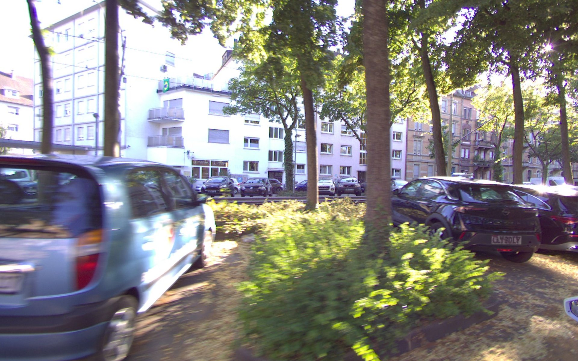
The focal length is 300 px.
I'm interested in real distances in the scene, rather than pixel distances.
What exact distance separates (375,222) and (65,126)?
44313mm

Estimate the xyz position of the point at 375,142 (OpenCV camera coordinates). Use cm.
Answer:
(94, -43, 330)

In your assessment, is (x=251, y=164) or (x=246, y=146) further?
(x=251, y=164)

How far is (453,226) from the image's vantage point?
205 inches

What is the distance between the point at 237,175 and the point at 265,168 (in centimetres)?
380

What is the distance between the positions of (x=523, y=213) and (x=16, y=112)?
69628 mm

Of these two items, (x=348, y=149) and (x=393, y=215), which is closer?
(x=393, y=215)

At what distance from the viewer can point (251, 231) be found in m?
6.51

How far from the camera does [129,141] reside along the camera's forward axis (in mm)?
30901

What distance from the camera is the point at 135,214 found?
2.66m

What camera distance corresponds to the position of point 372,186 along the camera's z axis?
3.36 metres

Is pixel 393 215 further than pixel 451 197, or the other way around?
pixel 393 215

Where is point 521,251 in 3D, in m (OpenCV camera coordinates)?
(4.28, 1.22, 5.50)

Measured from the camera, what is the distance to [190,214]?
12.5 ft

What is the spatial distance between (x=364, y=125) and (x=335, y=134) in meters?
38.0

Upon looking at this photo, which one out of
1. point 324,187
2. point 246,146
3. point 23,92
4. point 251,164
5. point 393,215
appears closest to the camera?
point 393,215

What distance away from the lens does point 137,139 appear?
3160cm

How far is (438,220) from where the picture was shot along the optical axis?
5.73 metres

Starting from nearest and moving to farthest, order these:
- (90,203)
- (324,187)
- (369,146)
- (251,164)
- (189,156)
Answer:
1. (90,203)
2. (369,146)
3. (324,187)
4. (189,156)
5. (251,164)

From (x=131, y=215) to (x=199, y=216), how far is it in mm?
1275

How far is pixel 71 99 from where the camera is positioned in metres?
35.3

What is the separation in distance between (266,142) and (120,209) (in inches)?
1340

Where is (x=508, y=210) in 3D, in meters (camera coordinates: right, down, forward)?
(3.79, 0.46, 5.17)
